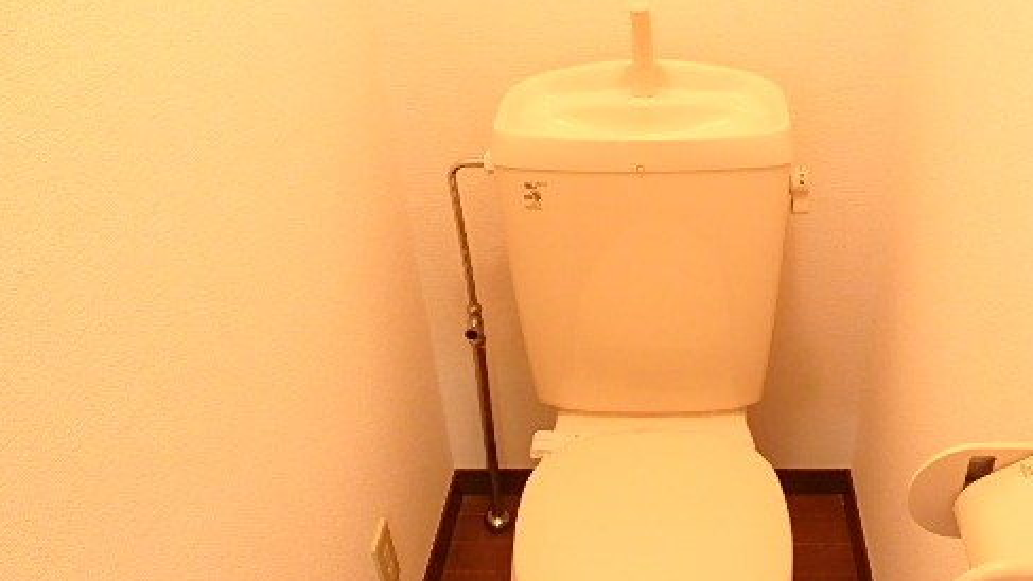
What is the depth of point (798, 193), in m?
1.321
